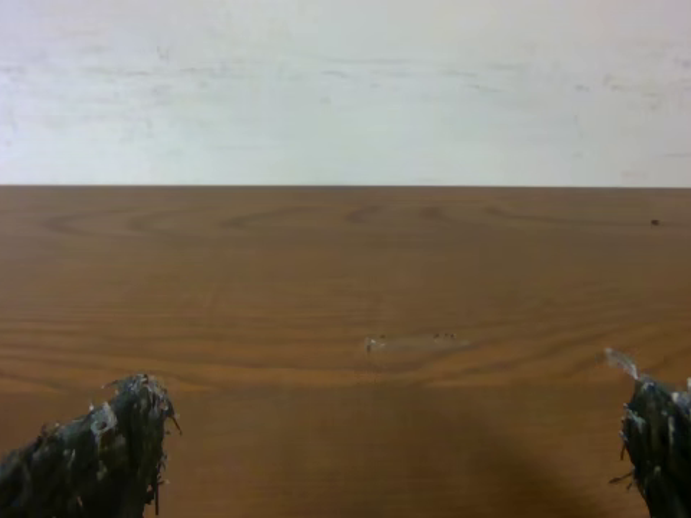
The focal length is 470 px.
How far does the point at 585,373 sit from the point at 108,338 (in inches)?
14.11

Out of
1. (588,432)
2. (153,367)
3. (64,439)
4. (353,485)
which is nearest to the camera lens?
(64,439)

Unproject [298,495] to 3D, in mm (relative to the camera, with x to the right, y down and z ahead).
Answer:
(-25, 129, 257)

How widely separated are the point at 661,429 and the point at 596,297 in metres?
0.37

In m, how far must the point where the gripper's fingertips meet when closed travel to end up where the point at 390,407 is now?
0.22

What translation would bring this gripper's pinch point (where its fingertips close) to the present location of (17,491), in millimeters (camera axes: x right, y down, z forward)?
(-52, -3, -28)

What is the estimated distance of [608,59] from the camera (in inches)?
20.85

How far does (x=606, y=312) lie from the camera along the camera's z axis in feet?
1.26

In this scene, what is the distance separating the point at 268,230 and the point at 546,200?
1.144 ft

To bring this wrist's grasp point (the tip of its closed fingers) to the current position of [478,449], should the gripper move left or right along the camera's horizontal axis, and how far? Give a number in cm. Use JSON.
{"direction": "right", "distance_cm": 7.3}

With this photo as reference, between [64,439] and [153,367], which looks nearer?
[64,439]

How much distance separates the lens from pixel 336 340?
0.36m

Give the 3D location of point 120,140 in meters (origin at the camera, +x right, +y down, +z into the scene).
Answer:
(-0.277, -0.147, 0.599)

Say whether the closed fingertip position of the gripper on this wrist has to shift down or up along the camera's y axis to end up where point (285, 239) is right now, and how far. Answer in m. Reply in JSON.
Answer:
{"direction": "up", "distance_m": 0.055}

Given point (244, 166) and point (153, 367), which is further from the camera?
point (244, 166)

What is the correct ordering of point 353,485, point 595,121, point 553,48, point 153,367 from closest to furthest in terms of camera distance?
1. point 353,485
2. point 153,367
3. point 553,48
4. point 595,121

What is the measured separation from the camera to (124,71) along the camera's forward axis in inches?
21.89

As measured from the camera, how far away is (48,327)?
1.261 ft

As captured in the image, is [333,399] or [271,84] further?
[271,84]

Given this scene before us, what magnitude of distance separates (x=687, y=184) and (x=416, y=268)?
0.45 m

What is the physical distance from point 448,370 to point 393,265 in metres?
0.14

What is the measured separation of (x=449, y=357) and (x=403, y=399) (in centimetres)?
5.4

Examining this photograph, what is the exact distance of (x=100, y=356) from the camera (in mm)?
355

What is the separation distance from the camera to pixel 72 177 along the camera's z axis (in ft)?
2.05

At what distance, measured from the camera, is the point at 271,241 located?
1.641 ft

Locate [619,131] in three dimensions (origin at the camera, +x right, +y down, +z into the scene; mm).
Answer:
(354, -164, 572)

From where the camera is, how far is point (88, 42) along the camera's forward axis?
1.775 feet
